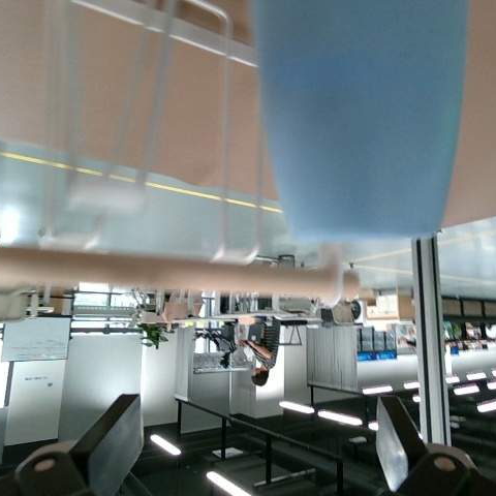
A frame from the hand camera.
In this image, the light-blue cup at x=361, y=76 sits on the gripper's right.
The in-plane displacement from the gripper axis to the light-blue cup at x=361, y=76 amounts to 0.042 meters to the right and 0.136 meters up.
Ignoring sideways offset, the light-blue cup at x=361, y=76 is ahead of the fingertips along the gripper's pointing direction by 0.019 meters.
